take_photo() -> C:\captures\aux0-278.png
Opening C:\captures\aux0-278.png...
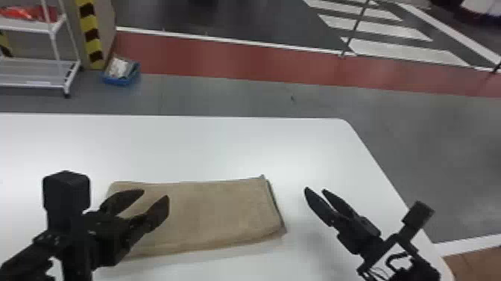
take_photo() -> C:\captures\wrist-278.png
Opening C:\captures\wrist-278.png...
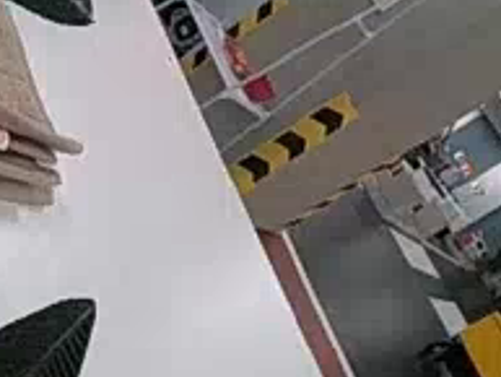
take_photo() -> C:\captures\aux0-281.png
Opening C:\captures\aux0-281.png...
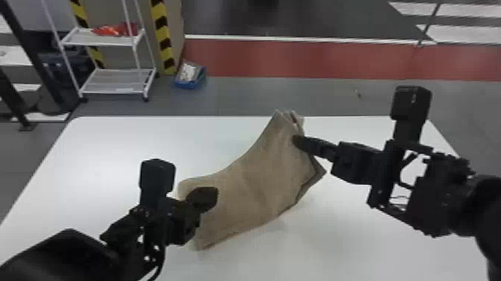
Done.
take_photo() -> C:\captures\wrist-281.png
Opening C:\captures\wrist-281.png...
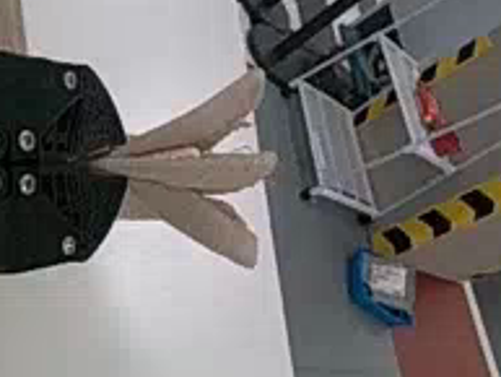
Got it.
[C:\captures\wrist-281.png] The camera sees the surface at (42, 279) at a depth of 0.39 m.
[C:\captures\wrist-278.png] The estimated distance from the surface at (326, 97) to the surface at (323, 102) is 0.03 m.
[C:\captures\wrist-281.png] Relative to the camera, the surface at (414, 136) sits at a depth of 1.97 m.
